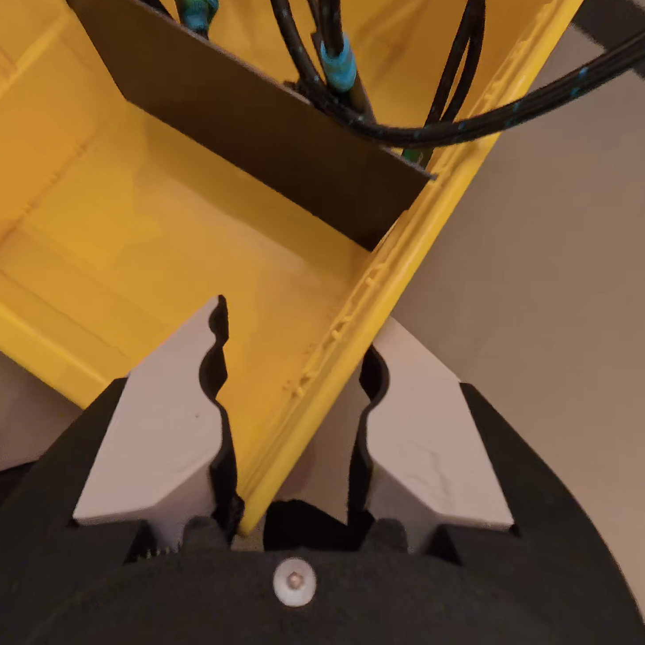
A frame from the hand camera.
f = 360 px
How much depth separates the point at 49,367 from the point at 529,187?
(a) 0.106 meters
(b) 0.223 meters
a
